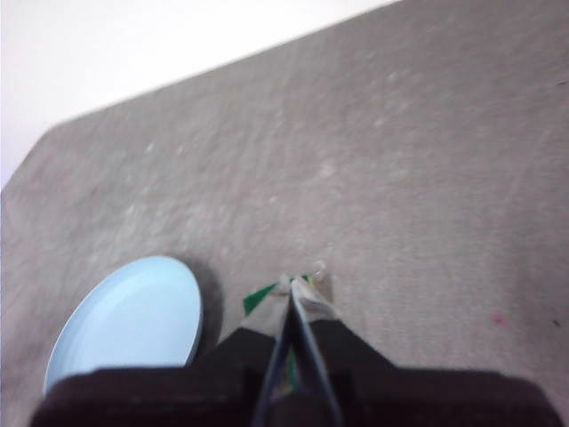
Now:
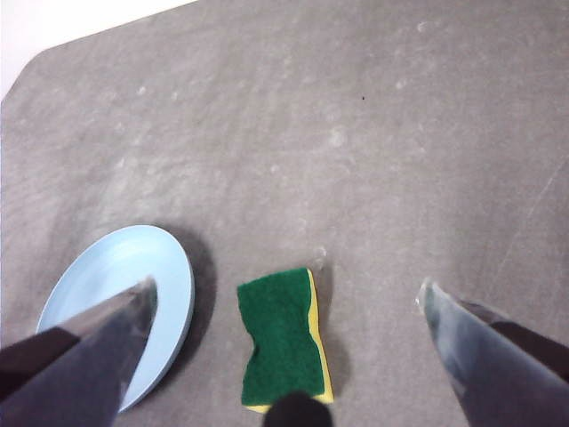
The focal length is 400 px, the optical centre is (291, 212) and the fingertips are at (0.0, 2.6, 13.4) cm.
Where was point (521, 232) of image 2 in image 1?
[497, 230]
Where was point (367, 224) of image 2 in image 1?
[360, 237]
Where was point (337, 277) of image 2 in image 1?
[336, 286]
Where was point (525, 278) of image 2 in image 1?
[505, 268]
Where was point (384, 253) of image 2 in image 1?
[377, 261]
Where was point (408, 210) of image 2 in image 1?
[395, 222]
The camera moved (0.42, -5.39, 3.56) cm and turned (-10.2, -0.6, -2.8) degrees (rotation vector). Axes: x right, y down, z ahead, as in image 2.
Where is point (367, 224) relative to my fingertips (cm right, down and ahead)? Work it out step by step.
In image 1: (360, 237)
Lens distortion: small
Corrected for the turn = (360, 237) rotated by (10.2, 0.6, 2.8) degrees = (365, 169)
Parallax in y = 169 - 224 = -55 px
Pixels from centre = 169 - 212 = -43 px
Depth = (focal length * move down - pixels from centre * move ahead) / parallax = (400 * (-5.39) - (-43) * 3.56) / (-55) = (-2156 - (-153.08)) / (-55) = -2002.92 / (-55) = 36.4 cm
Right of the camera = (x - centre x) * depth / focal length = (367 - 291) * 36.4 / 400 = 6.9 cm
Down from the camera = (y - centre y) * depth / focal length = (224 - 212) * 36.4 / 400 = 1.1 cm
From the fingertips = (right, down, depth) - fingertips = (6.9, 1.1, 36.4) - (0.0, 2.6, 13.4) = (6.9, -1.5, 23.0) cm
Between the fingers? no
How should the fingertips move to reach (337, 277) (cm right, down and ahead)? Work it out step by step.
In image 1: (336, 286)
Lens distortion: small
Corrected for the turn = (336, 286) rotated by (10.2, 0.6, 2.8) degrees = (338, 216)
Parallax in y = 216 - 277 = -61 px
Pixels from centre = 216 - 212 = 4 px
Depth = (focal length * move down - pixels from centre * move ahead) / parallax = (400 * (-5.39) - 4 * 3.56) / (-61) = (-2156 - 14.24) / (-61) = -2170.24 / (-61) = 35.6 cm
Right of the camera = (x - centre x) * depth / focal length = (337 - 291) * 35.6 / 400 = 4.1 cm
Down from the camera = (y - centre y) * depth / focal length = (277 - 212) * 35.6 / 400 = 5.8 cm
From the fingertips = (right, down, depth) - fingertips = (4.1, 5.8, 35.6) - (0.0, 2.6, 13.4) = (4.1, 3.2, 22.2) cm
Between the fingers? no
